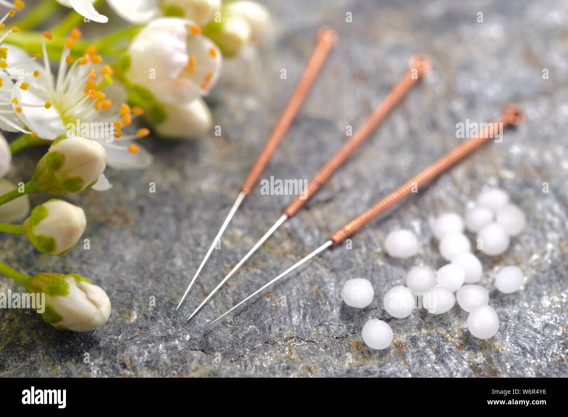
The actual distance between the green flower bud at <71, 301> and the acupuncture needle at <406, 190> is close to 3.6 centimeters.
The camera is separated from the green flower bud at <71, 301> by 6.8 centimeters.
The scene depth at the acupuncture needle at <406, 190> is 8.6 centimeters.
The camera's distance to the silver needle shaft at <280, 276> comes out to 7.8 centimeters.
